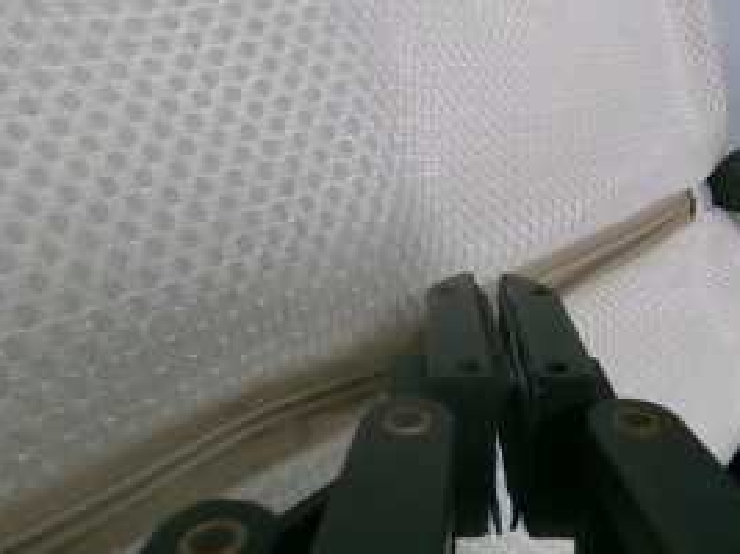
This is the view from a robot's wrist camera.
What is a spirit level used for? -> A spirit level is used to check whether a surface is perfectly horizontal or vertical.
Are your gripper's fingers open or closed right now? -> My gripper's fingers look closed, or very nearly so, with just a thin gap between them.
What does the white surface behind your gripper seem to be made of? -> It seems to be made of a synthetic mesh fabric.
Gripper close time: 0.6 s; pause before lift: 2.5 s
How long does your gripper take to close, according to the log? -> 0.6 s
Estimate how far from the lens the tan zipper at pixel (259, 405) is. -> Its depth is about 9.2cm.
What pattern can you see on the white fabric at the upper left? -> It has rows of small, roundish holes in a regular pattern.
